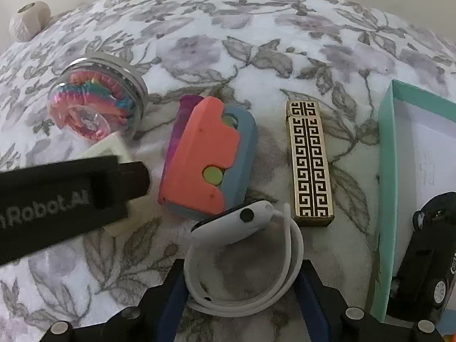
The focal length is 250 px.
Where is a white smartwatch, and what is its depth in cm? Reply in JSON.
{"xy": [238, 223], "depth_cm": 10.5}
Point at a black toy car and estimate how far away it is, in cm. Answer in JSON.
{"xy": [423, 284], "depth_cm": 8.8}
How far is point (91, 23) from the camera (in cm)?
29.5
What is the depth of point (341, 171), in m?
0.147
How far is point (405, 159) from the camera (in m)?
0.142
